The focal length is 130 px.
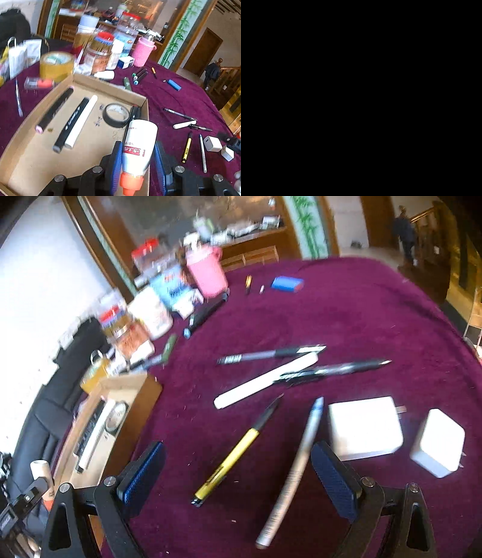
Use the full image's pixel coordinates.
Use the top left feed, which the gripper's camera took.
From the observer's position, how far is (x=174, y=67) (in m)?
1.412

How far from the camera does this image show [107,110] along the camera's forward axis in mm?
283

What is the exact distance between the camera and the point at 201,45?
393.8cm

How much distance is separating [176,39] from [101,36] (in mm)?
1270

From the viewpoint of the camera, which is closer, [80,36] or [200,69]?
[80,36]

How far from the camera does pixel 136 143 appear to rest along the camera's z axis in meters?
0.104

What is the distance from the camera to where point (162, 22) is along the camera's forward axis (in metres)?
1.223

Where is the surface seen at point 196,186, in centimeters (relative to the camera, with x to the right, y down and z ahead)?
(4.2, 5.0, 5.1)

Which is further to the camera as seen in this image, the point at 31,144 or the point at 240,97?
the point at 240,97

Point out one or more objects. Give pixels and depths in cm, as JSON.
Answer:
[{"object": "white marker", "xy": [81, 121], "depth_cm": 23.3}, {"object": "yellow tape roll", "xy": [56, 67], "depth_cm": 30.5}, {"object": "pink-sleeved flask", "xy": [144, 51], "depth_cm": 56.7}, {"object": "open cardboard box", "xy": [34, 158], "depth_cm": 15.9}, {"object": "black tape roll", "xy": [117, 115], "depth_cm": 29.3}, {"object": "white glue bottle", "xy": [139, 143], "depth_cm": 10.3}]

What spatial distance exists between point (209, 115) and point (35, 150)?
661mm

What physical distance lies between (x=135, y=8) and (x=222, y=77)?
313.7 cm

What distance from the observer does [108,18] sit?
1142 millimetres

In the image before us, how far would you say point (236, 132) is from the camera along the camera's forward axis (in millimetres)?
1618

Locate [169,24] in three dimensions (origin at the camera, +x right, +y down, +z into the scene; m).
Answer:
(0.500, -0.826, 1.177)

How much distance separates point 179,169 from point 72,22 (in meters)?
1.501

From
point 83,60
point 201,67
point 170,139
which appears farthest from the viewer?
point 201,67

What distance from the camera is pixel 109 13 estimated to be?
45.00 inches
